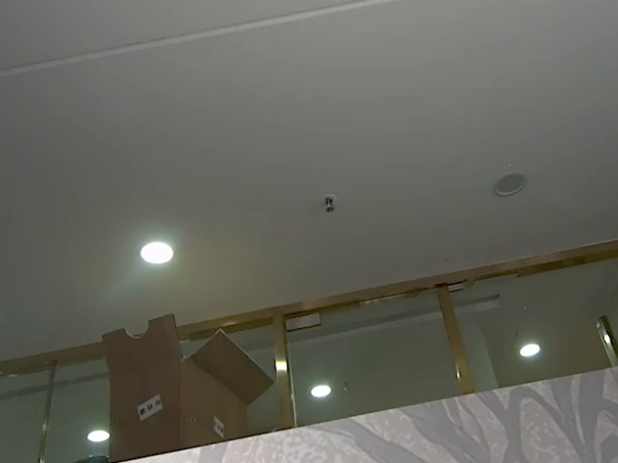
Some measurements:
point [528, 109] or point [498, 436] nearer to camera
Looks like point [498, 436].
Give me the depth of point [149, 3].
Somewhere near 1.50 meters.
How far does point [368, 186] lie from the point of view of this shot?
It's 2.13 meters away.
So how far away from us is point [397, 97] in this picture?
Close to 1.82 meters.
